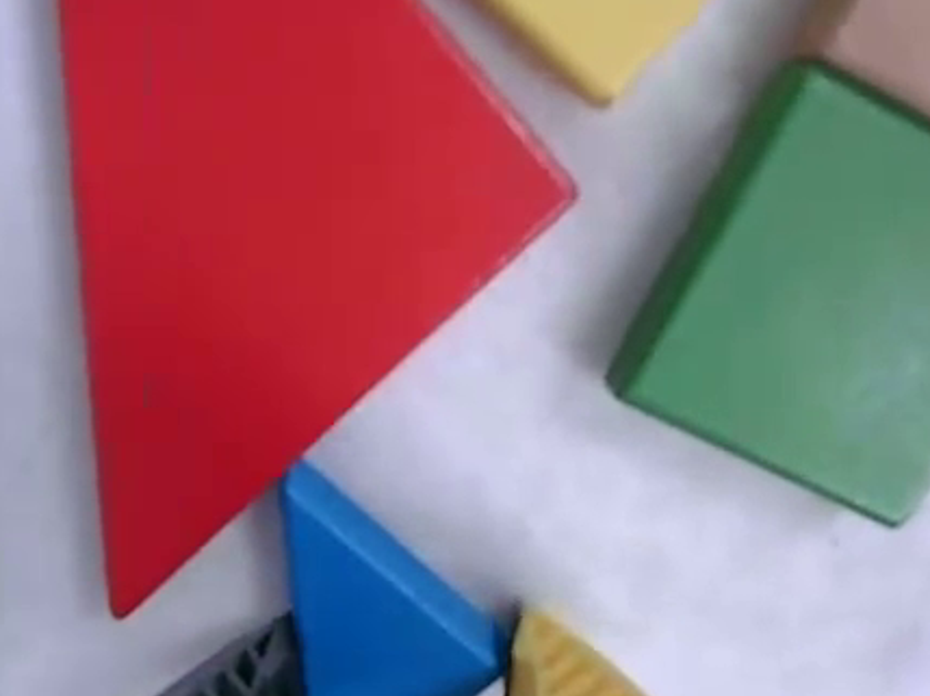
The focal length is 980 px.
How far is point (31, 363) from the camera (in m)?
0.110
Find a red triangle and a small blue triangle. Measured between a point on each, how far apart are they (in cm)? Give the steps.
Red triangle: pixel (246, 217), depth ≈ 9.5 cm
Small blue triangle: pixel (376, 610), depth ≈ 11.0 cm
Gap across the image ≈ 4.2 cm
Depth gap = 11.0 - 9.5 = 1.5 cm
Straight-line distance = √(gap across the image² + depth gap²) = √(4.2² + 1.5²) = 4.5 cm
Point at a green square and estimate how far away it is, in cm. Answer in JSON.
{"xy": [853, 315], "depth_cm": 9.5}
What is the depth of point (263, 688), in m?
0.106
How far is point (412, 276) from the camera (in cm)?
9.6
